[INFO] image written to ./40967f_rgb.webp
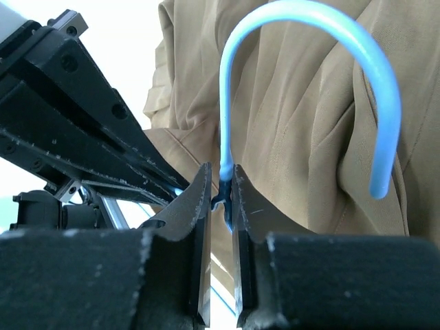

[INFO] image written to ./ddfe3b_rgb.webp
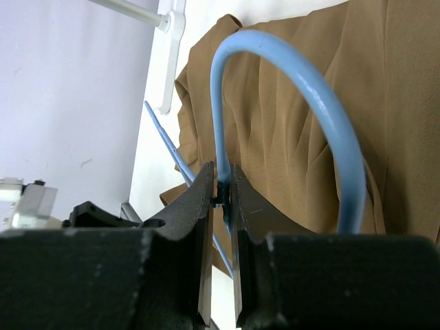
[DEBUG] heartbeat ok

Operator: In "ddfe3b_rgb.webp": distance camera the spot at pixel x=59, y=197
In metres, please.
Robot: 0.727 m
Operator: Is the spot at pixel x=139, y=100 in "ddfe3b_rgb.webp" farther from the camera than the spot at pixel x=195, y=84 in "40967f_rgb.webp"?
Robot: Yep
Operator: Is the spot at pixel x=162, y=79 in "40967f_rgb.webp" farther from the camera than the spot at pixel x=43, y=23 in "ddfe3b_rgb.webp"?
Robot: Nope
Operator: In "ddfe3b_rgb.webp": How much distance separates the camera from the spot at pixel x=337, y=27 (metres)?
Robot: 0.255 m
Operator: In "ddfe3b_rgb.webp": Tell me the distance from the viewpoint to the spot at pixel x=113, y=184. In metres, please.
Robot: 0.796 m
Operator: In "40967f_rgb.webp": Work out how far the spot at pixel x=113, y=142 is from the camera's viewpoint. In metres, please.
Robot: 0.159 m
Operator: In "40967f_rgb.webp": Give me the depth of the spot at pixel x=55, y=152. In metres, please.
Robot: 0.138 m
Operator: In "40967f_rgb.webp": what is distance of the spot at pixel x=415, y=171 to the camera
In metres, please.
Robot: 0.160 m
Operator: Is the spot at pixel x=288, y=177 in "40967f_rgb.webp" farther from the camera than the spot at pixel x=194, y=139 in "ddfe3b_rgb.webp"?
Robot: Nope
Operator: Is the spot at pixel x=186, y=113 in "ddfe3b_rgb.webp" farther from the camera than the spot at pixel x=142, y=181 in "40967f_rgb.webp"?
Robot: Yep
